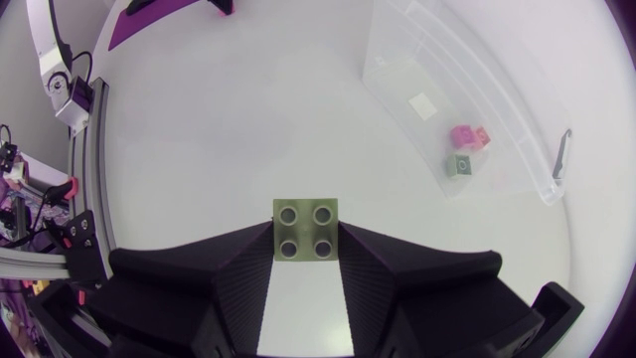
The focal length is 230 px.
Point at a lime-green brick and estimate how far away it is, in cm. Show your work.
Position in the image: (305, 231)
Edge pixels: (305, 199), (306, 261)
Span in the image = √((306 - 305)² + (261 - 199)²) = 62 px
Physical span ≈ 2.9 cm
Distance from the camera = focal length · physical span / span in the image = 230 · 2.9 / 62 = 10.8 cm
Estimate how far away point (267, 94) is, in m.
0.31
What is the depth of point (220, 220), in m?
0.26
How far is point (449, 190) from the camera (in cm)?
27.5
